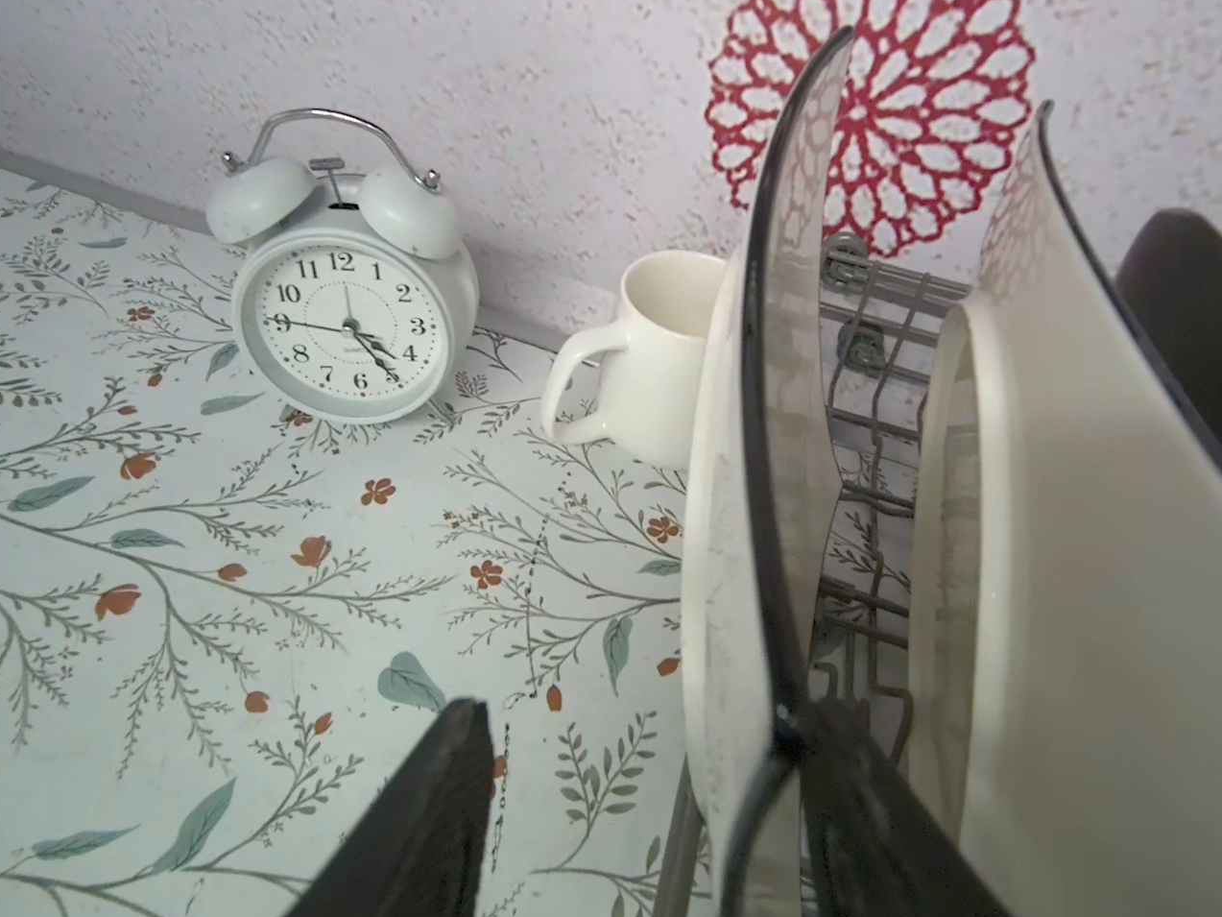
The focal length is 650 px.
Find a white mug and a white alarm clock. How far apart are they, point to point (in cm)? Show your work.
White mug: pixel (650, 349), depth ≈ 31.8 cm
White alarm clock: pixel (356, 297), depth ≈ 31.8 cm
Gap across the image ≈ 14.7 cm
Depth gap = 31.8 - 31.8 = 0.0 cm
Straight-line distance = √(gap across the image² + depth gap²) = √(14.7² + 0.0²) = 14.7 cm
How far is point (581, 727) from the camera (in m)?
0.260
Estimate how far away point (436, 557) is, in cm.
30.8
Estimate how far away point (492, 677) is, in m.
0.270
